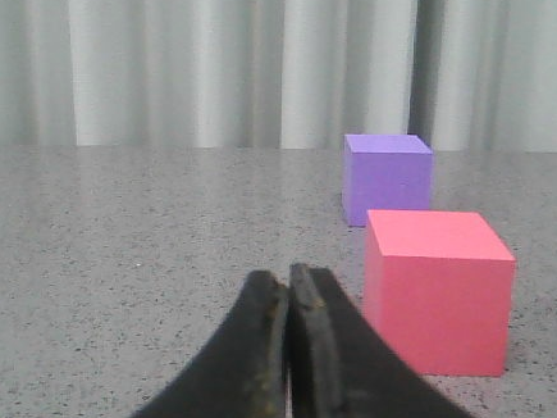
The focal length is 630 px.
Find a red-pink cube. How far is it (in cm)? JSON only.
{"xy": [438, 290], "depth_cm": 28.5}
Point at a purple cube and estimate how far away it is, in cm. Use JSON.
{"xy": [387, 178], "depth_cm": 47.1}
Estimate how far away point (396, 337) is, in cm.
29.3
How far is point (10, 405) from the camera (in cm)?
26.9
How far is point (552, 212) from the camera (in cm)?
52.1
